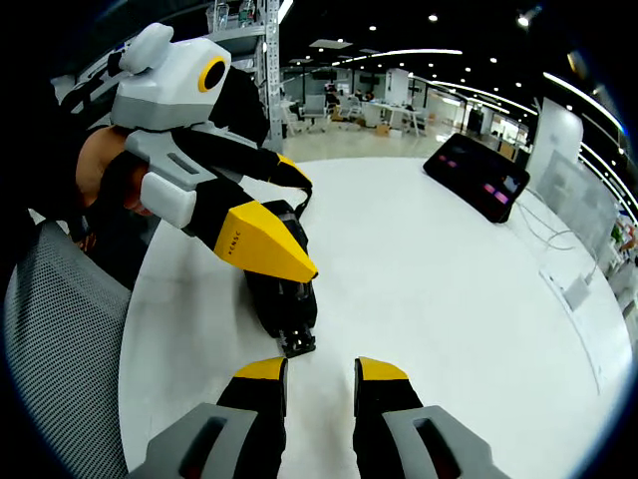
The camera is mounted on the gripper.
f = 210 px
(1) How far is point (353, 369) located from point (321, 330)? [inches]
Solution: Approx. 1.7 inches
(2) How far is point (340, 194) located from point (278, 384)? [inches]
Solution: Approx. 11.9 inches
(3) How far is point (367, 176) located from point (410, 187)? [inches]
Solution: Approx. 3.4 inches
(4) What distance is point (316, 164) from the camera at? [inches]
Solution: Approx. 17.1 inches
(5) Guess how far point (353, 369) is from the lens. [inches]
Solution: Approx. 5.7 inches
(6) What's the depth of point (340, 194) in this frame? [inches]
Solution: Approx. 13.1 inches
